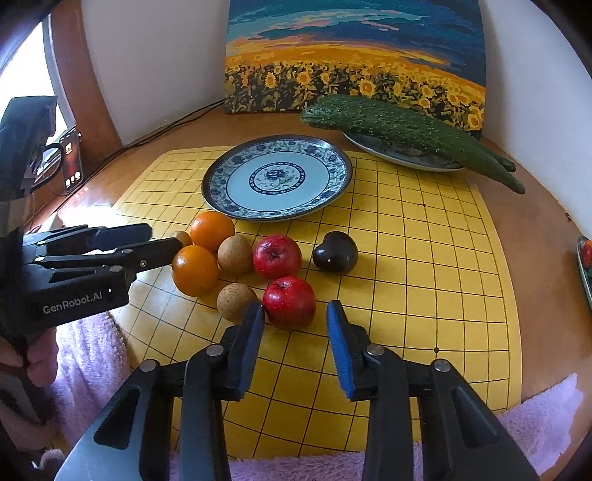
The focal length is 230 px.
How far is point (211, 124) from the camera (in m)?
0.37
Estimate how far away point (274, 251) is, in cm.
13.5
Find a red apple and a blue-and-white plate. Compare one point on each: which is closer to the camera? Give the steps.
Red apple: pixel (288, 299), depth ≈ 11.3 cm
Blue-and-white plate: pixel (276, 177), depth ≈ 21.9 cm
Depths: 11.3 < 21.9
Closer: red apple
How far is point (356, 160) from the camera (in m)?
0.24
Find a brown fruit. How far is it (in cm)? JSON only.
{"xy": [233, 301], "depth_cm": 12.5}
